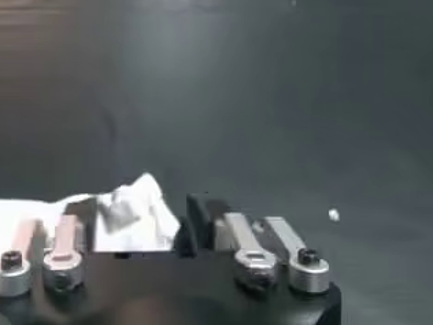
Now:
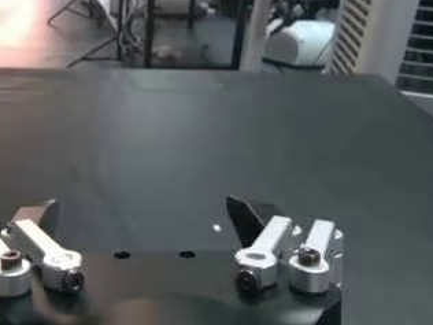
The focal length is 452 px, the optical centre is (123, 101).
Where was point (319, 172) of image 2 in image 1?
out of view
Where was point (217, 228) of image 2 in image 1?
[335, 213]
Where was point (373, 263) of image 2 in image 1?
out of view
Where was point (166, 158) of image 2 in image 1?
[241, 102]
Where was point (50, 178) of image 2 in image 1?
[79, 133]
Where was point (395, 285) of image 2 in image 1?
out of view
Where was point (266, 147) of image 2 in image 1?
[379, 87]
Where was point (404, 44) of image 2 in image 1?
out of view
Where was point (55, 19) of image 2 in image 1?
out of view
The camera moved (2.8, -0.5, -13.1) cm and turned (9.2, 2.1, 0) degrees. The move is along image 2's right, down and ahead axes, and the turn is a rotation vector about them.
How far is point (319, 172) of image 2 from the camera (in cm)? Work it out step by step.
Match in image 1: out of view, so can't triangulate
Estimated depth ~ 42.8 cm
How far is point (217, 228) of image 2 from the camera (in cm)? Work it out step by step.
Match in image 1: (335, 213)
Lens distortion: small
Corrected for the turn = (335, 213) rotated by (-9.2, -2.1, 0) degrees = (326, 291)
Disparity in x = 326 - 217 = 109 px
Pixels from centre = 326 - 123 = 203 px
Depth = (focal length * move right - pixels from centre * move ahead) / disparity = (452 * 2.8 - 203 * (-13.1)) / 109 = (1265.6 - (-2659.3)) / 109 = 3924.9 / 109 = 36.0 cm
